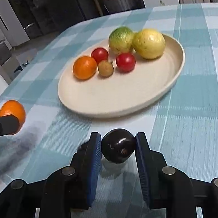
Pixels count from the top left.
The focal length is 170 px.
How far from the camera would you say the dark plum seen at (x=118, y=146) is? 4.6 inches.
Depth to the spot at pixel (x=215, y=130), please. It's about 5.9 inches away.
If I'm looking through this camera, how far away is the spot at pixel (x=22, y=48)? Looks like 103.4 inches.
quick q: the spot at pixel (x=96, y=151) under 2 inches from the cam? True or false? false
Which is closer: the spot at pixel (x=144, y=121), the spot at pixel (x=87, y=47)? The spot at pixel (x=144, y=121) is closest.
